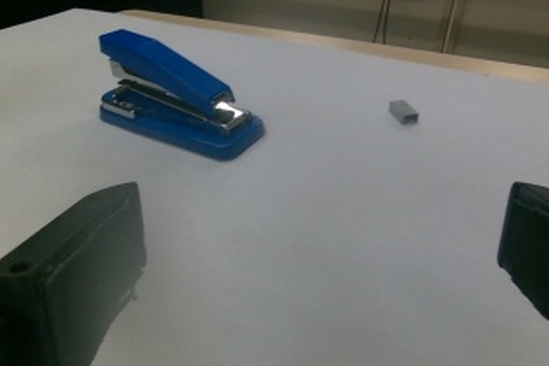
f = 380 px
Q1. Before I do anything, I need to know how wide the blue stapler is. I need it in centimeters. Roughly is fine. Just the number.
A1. 6

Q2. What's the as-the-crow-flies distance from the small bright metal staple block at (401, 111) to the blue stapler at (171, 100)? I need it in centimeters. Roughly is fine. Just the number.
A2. 17

